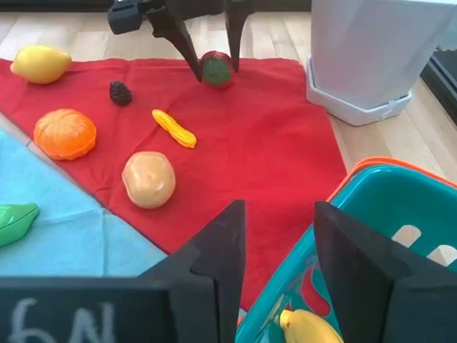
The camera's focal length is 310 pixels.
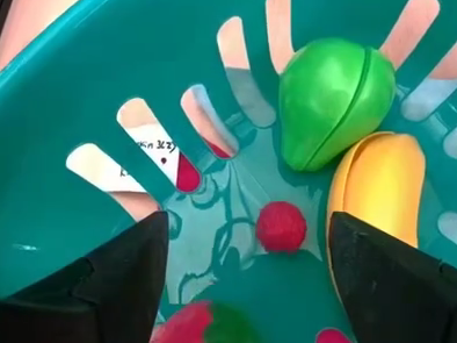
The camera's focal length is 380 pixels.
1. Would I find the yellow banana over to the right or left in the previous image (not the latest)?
Right
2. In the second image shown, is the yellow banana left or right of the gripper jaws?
Right
